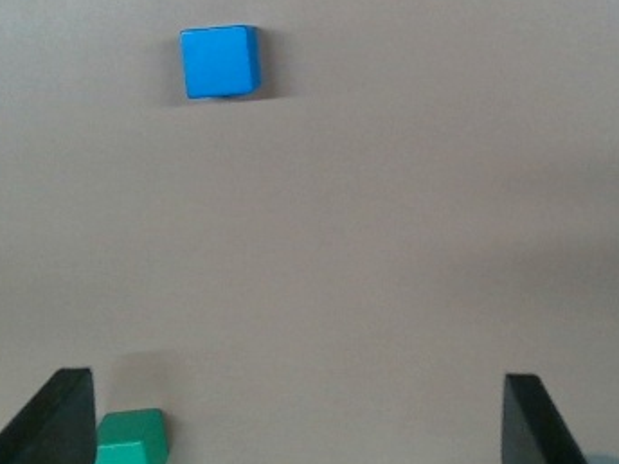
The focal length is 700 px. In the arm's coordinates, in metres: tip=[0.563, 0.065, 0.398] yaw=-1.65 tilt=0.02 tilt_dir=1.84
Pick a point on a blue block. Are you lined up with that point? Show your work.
Blue block: pixel (222, 54)
Spot straight below the gripper: (343, 150)
Gap right in the picture: about -0.085 m
Gap up in the picture: about 0.077 m
Picture right, in the arm's axes = (cos(yaw), sin(yaw)) = (cos(-1.65), sin(-1.65)) = (-0.079, -0.997)
Picture up, in the arm's axes = (-sin(yaw), cos(yaw)) = (0.997, -0.079)
Move = gap right * picture right + gap up * picture up = -0.085 * (-0.079, -0.997) + 0.077 * (0.997, -0.079) = (0.083, 0.079) m
Target = tip + move = (0.563, 0.065) + (0.083, 0.079) = (0.646, 0.144) m
Length of the move = sqrt(0.083^2 + 0.079^2) = 0.115 m
Lined up (within 0.02 m)? 0.115 >= 0.02, so no
